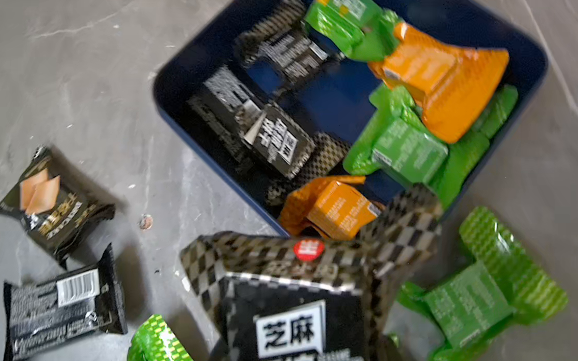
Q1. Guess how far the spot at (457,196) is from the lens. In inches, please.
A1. 7.7 inches

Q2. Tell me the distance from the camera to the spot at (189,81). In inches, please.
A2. 9.6 inches

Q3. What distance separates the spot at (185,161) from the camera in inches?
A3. 10.4 inches

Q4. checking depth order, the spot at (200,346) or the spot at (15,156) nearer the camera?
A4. the spot at (200,346)

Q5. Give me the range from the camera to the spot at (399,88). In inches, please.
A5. 9.4 inches

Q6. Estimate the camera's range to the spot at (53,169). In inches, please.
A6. 10.2 inches

